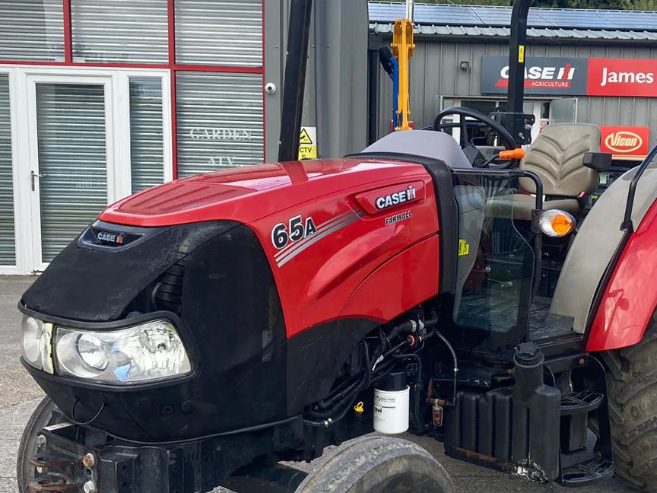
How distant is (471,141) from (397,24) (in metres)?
6.95

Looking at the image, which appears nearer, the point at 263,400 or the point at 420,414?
the point at 263,400

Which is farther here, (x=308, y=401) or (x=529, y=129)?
(x=529, y=129)

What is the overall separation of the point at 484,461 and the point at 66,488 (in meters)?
1.41

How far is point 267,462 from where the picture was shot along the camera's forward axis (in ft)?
10.1

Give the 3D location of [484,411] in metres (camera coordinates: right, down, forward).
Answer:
(0.55, 0.58, 3.34)

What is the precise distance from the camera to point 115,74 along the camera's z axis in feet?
33.9

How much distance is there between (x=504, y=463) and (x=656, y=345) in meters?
0.82

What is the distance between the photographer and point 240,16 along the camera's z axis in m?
10.3

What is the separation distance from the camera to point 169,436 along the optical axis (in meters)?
2.75

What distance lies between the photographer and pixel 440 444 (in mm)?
4599

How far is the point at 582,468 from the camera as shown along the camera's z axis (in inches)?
142

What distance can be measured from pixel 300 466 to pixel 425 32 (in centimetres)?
1383

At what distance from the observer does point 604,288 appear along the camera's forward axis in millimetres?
3655

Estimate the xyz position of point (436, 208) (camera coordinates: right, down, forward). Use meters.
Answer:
(0.37, -0.13, 3.26)

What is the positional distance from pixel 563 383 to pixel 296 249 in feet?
4.46

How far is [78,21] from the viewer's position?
34.1 feet

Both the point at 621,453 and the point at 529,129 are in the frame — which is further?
the point at 529,129

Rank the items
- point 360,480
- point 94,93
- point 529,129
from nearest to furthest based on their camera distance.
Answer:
1. point 360,480
2. point 529,129
3. point 94,93

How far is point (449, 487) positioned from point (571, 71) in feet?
50.7

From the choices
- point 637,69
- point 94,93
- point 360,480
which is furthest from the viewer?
point 637,69

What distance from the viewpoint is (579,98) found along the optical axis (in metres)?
17.5

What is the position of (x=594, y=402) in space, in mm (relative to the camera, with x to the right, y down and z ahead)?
(1006, 592, 3555)
